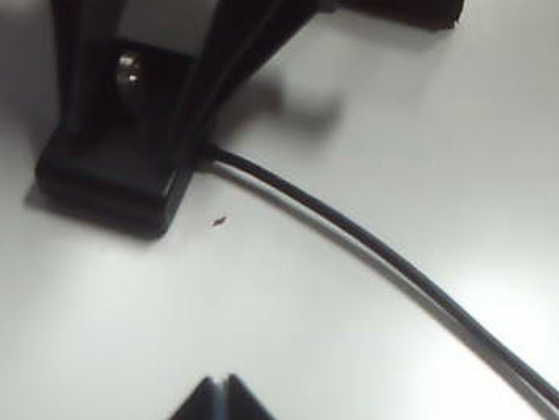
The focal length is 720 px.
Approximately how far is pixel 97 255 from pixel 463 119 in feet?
0.498

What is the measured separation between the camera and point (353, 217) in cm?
26.5

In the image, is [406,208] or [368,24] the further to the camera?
[368,24]

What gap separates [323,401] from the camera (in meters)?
0.231

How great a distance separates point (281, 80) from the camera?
0.968ft

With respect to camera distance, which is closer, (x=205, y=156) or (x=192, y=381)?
(x=192, y=381)

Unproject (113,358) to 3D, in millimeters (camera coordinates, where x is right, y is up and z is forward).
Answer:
(-55, -49, 232)

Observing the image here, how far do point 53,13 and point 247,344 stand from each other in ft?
0.415

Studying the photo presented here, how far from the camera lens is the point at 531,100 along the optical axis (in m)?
0.299

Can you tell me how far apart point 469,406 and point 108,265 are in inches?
5.04

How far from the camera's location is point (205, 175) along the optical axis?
10.59 inches

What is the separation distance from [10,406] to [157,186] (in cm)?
8.6

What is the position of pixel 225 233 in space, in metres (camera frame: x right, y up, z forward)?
(-0.019, -0.009, 0.257)

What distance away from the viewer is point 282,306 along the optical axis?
0.245 meters

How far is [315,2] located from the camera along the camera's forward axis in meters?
0.232

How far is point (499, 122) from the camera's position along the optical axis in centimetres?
29.2

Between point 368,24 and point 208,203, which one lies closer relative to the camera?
point 208,203

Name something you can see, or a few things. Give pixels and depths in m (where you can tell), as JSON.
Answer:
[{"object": "box", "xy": [114, 170], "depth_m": 0.244}, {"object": "cable", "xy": [418, 279]}, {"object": "flash drive", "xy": [130, 76], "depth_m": 0.243}]
